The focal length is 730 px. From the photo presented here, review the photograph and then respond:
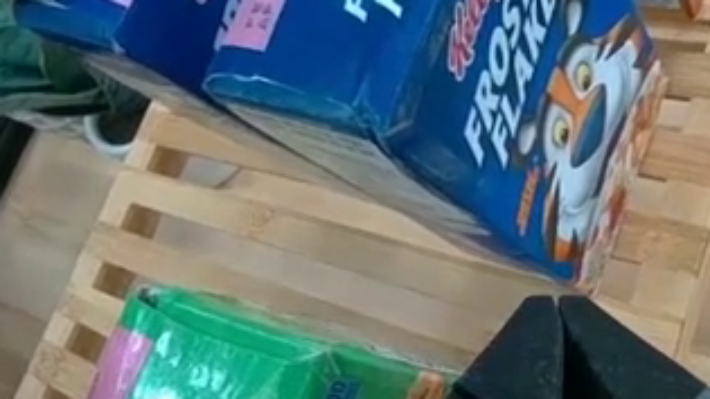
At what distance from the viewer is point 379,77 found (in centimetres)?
11.8

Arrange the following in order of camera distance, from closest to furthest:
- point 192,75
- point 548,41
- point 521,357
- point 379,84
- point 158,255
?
point 521,357 → point 379,84 → point 548,41 → point 192,75 → point 158,255

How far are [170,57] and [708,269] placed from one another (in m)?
0.153

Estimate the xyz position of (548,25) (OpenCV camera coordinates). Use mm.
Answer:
(41, -36, 148)

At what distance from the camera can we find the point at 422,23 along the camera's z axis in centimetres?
11.8

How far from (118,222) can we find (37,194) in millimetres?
391

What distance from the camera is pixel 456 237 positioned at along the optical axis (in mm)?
184

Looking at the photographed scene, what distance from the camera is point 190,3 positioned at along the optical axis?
17.3 centimetres

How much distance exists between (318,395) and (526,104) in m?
0.076

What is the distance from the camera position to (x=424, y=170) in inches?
5.00

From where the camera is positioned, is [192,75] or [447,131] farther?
[192,75]

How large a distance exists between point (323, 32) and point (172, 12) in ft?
0.192

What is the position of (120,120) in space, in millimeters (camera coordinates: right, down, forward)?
(-153, -53, 527)

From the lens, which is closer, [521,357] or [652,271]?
[521,357]

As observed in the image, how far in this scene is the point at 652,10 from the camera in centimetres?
21.9

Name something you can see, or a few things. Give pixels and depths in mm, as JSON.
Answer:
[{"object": "blue boxes", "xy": [460, 19], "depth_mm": 124}]

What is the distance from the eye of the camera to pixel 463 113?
13.2cm

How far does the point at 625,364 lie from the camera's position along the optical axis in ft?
0.250
